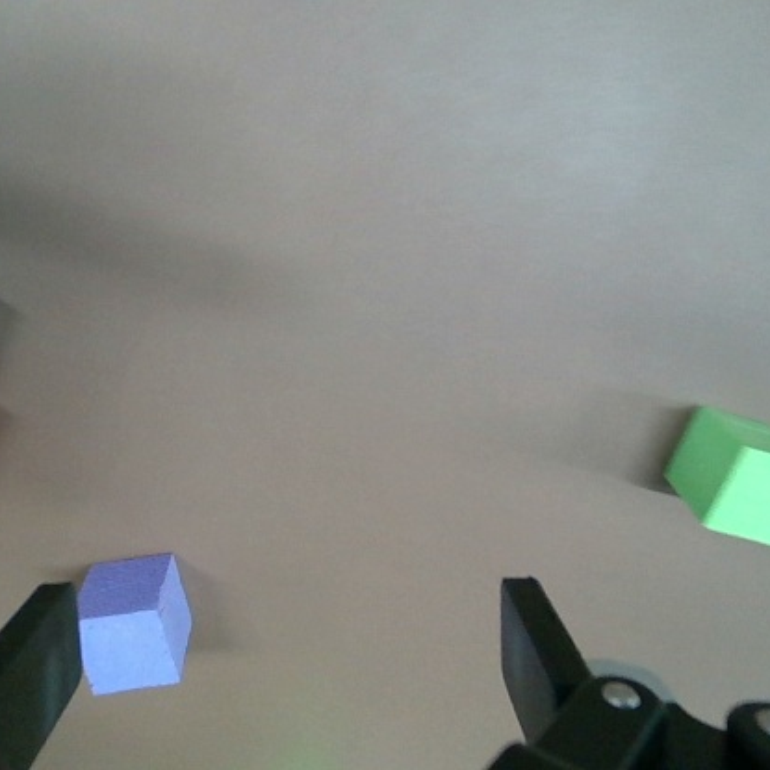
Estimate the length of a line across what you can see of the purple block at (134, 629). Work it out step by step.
Real size ≈ 8.5 cm
Endpoints: (125, 559), (143, 689)
Apparent size = √((143 - 125)² + (689 - 559)²) = 131 px
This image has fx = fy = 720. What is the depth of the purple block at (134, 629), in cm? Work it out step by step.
Distance from the camera = focal length × real size / apparent size = 720 × 8.5 / 131 = 46.7 cm
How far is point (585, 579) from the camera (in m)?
0.534
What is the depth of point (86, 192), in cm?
42.5
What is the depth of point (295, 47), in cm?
40.4
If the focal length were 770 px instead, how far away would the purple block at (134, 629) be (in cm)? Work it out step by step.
Distance from the camera = focal length × real size / apparent size = 770 × 8.5 / 131 = 50.0 cm
